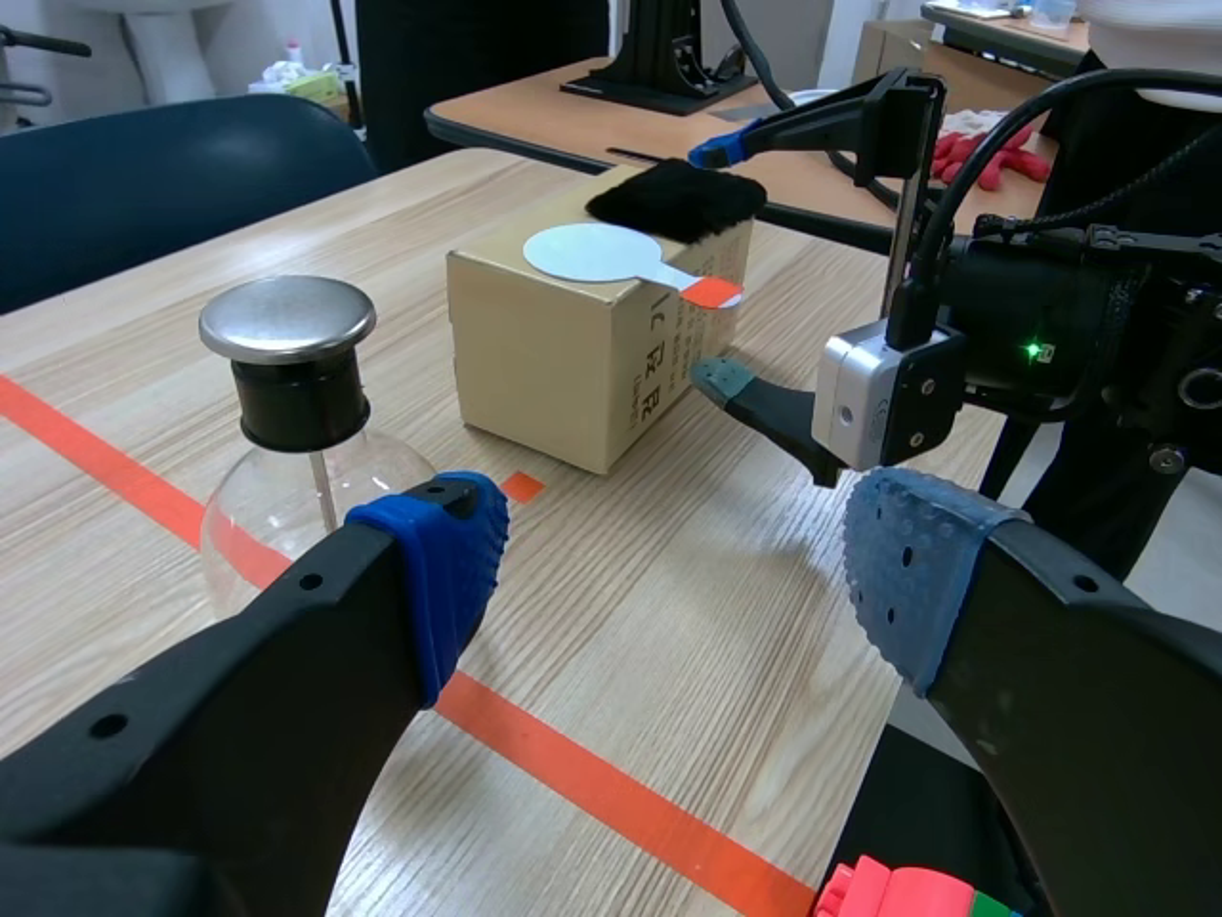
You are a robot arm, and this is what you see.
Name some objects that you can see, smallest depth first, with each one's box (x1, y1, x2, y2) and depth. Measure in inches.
1. glass bottle: [199, 277, 435, 617], 9.5 in
2. cardboard box: [447, 166, 752, 474], 14.6 in
3. black fuzzy cloth: [586, 159, 768, 245], 16.4 in
4. dark blue chair: [0, 96, 376, 313], 22.5 in
5. red glove: [932, 126, 1050, 191], 31.9 in
6. black monitor stand: [561, 0, 756, 115], 39.3 in
7. cardboard box: [284, 71, 344, 105], 75.4 in

